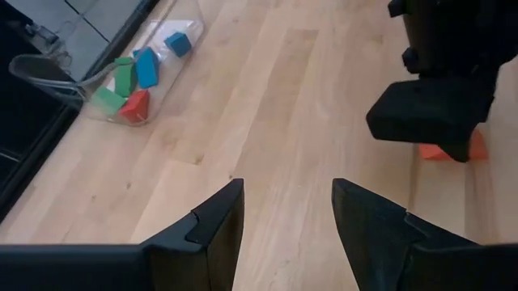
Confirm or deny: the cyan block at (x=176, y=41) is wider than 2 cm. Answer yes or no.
yes
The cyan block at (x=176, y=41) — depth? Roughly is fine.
43 cm from the camera.
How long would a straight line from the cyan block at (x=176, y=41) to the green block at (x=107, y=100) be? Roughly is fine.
Around 14 cm.
